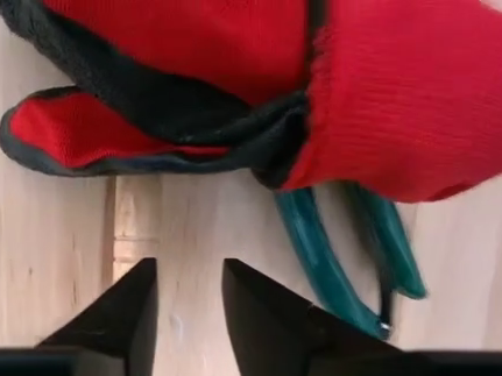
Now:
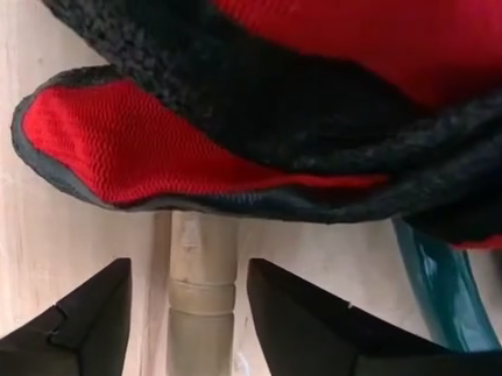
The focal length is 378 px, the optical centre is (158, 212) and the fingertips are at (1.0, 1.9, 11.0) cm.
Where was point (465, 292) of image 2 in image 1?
[325, 246]
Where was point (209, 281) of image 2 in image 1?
[140, 235]
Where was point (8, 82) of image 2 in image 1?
out of view
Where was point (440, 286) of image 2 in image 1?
[311, 244]
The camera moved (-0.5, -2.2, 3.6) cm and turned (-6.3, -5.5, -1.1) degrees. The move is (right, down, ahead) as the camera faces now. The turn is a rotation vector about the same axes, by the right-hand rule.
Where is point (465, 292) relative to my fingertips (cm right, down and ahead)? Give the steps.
Match in image 1: (325, 246)
Lens distortion: small
With the camera's turn undone = (325, 246) rotated by (6.3, 5.5, 1.1) degrees = (369, 209)
Parallax in x = 369 - 465 = -96 px
Pixels from centre = 369 - 158 = 211 px
Depth = (focal length * move right - pixels from centre * move ahead) / parallax = (378 * (-0.5) - 211 * 3.6) / (-96) = (-189 - 759.6) / (-96) = -948.6 / (-96) = 9.9 cm
Right of the camera ≈ 8.2 cm
Down from the camera ≈ 2.1 cm
From the fingertips = (right, down, depth) - fingertips = (8.2, 2.1, 9.9) - (1.0, 1.9, 11.0) = (7.2, 0.2, -1.1) cm
Would closing now pinch that exact spot? no
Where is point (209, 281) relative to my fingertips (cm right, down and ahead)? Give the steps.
Match in image 1: (140, 235)
Lens distortion: small
With the camera's turn undone = (140, 235) rotated by (6.3, 5.5, 1.1) degrees = (176, 193)
Parallax in y = 193 - 281 = -88 px
Pixels from centre = 193 - 212 = -19 px
Depth = (focal length * move down - pixels from centre * move ahead) / parallax = (378 * (-2.2) - (-19) * 3.6) / (-88) = (-831.6 - (-68.4)) / (-88) = -763.2 / (-88) = 8.7 cm
Right of the camera = (x - centre x) * depth / focal length = (209 - 158) * 8.7 / 378 = 1.2 cm
Down from the camera = (y - centre y) * depth / focal length = (281 - 212) * 8.7 / 378 = 1.6 cm
From the fingertips = (right, down, depth) - fingertips = (1.2, 1.6, 8.7) - (1.0, 1.9, 11.0) = (0.2, -0.3, -2.3) cm
Would closing now pinch that exact spot? maybe
